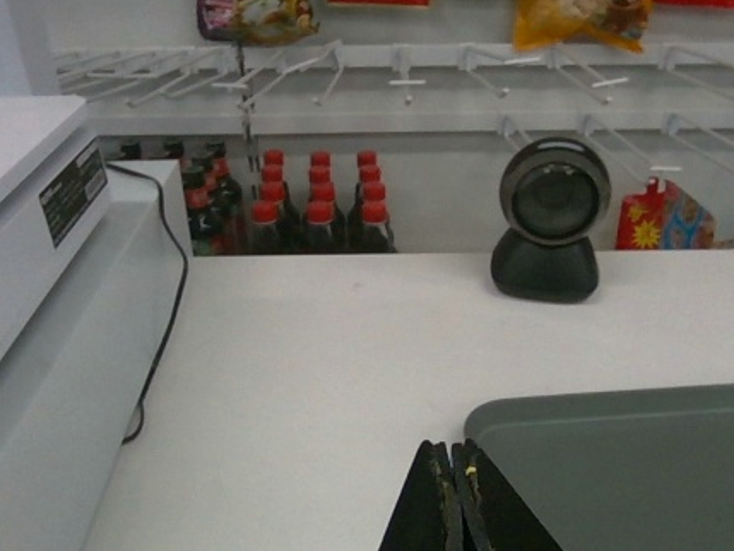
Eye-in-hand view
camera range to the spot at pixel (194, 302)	0.61 metres.
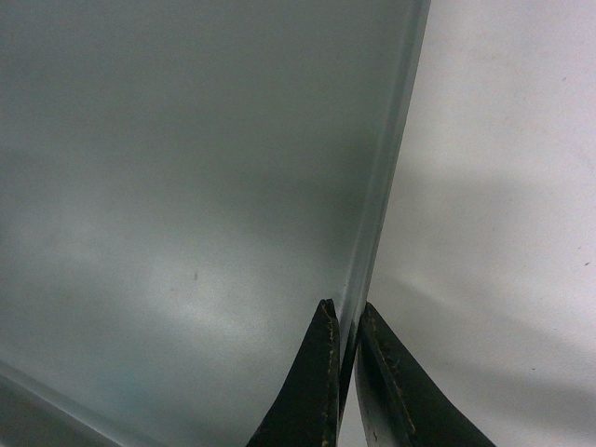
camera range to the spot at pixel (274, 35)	0.14 metres.
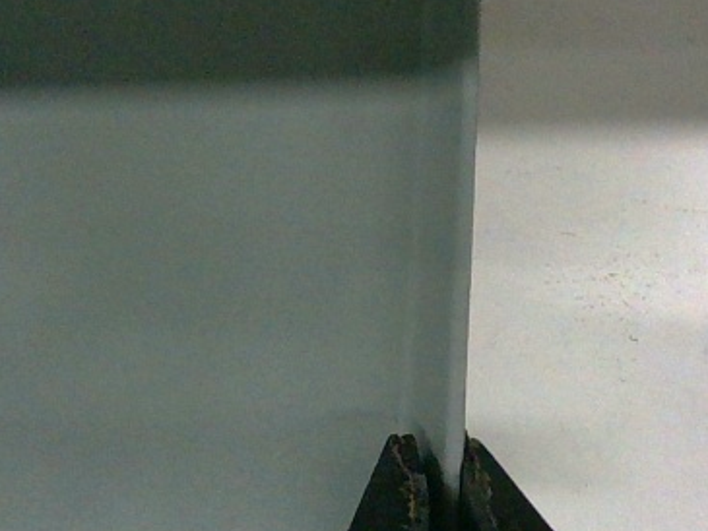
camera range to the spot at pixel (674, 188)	0.23 metres.
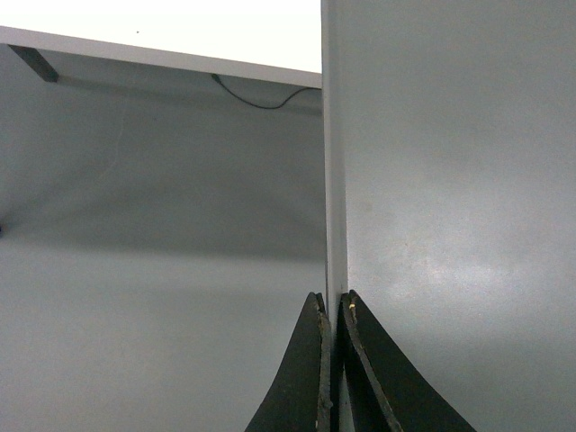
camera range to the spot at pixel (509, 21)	0.15 metres.
